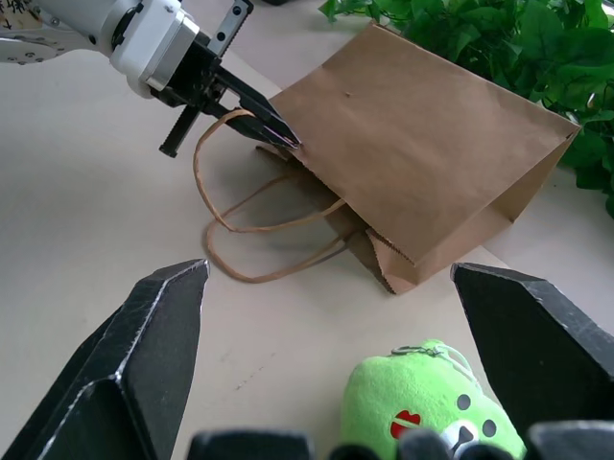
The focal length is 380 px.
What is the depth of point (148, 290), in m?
0.076
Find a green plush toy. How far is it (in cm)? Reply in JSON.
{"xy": [416, 387], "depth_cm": 16.8}
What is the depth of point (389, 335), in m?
0.236
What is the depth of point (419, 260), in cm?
24.1
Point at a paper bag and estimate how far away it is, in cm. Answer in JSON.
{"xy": [436, 155], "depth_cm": 26.4}
